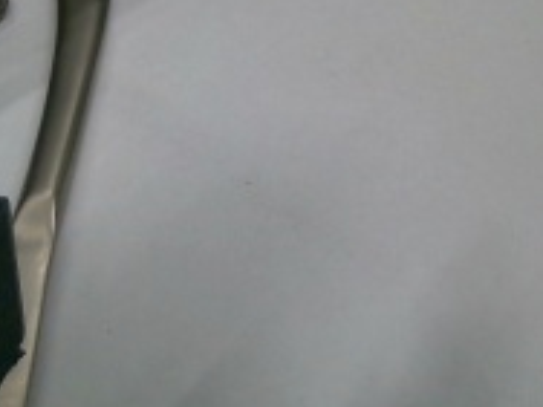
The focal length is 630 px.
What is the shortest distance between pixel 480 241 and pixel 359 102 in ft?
0.182

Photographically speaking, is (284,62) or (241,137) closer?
(241,137)

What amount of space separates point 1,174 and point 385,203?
101 mm

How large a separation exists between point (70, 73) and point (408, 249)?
4.20 inches

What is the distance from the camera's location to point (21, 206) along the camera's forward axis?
0.503 feet

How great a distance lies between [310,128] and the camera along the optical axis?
0.593ft

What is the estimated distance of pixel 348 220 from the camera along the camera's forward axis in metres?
0.163

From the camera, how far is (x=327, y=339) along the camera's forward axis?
14.3cm

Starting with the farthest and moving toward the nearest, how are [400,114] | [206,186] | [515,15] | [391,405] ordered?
[515,15], [400,114], [206,186], [391,405]

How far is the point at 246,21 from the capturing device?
207 mm

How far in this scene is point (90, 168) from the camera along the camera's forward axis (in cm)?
16.6

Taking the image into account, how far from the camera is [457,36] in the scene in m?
0.212

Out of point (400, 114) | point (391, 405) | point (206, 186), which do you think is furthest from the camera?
point (400, 114)

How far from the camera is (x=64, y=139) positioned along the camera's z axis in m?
0.166

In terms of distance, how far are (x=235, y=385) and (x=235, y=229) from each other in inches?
1.57

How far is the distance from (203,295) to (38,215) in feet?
0.149

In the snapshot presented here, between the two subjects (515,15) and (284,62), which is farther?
(515,15)

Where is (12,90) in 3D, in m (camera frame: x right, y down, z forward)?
(-0.075, -0.033, 0.181)

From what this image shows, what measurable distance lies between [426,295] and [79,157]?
0.096m

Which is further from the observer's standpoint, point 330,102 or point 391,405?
point 330,102

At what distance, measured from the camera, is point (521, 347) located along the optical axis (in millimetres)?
146

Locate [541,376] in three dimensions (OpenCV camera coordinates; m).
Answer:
(0.061, 0.039, 0.142)

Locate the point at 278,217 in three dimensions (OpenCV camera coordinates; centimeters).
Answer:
(0.2, 0.4, 16.2)
